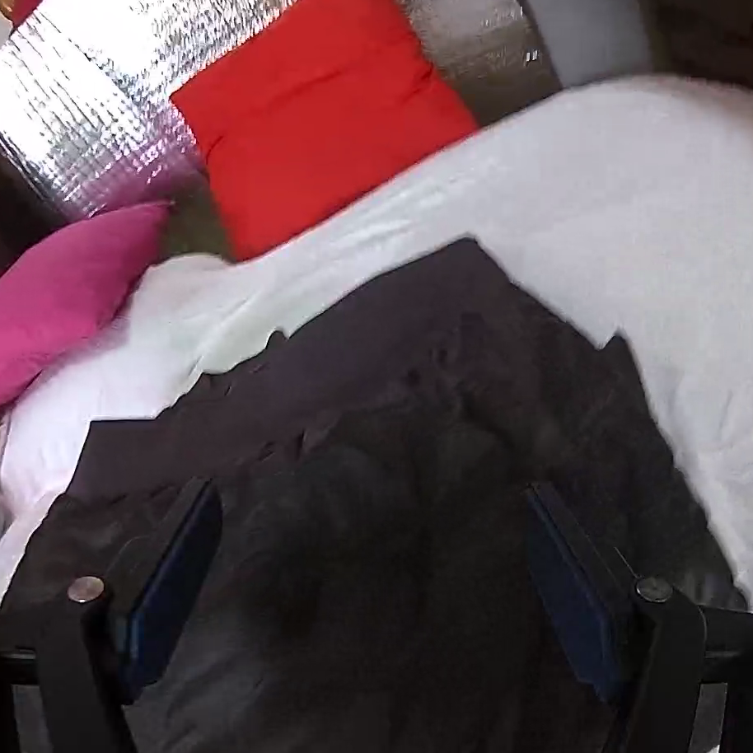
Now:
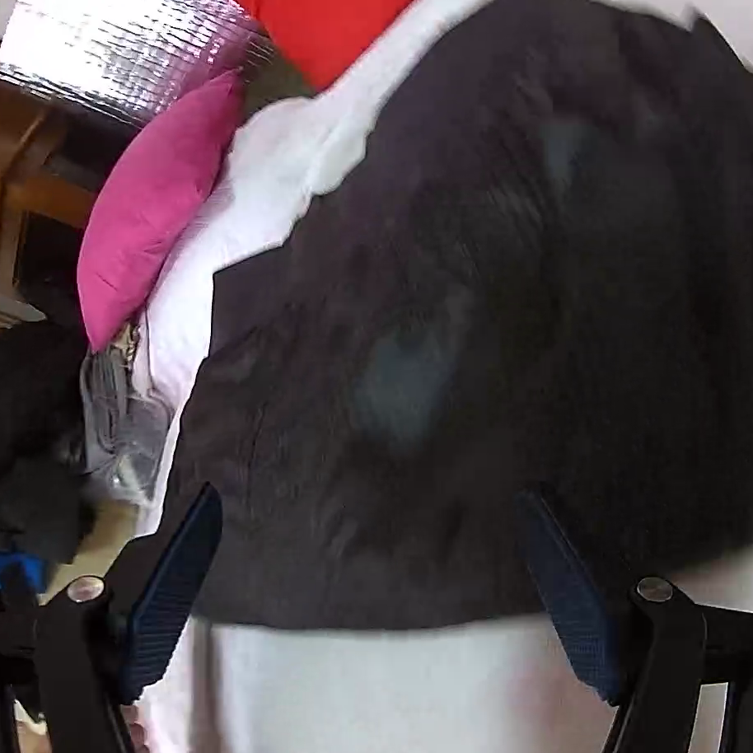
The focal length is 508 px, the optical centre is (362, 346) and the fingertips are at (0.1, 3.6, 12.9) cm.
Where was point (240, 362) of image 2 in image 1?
[101, 531]
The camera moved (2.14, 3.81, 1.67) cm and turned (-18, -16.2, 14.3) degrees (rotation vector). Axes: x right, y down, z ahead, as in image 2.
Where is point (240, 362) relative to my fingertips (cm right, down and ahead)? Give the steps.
Match in image 1: (101, 531)
Lens distortion: too large to triangulate
Depth by eye ≈ 33.9 cm
Right of the camera ≈ -8.4 cm
Down from the camera ≈ 1.1 cm
Offset = (right, down, depth) − fingertips = (-8.4, 1.1, 33.9) − (0.1, 3.6, 12.9) = (-8.5, -2.5, 21.0) cm
Is that point where the fingertips would close? no
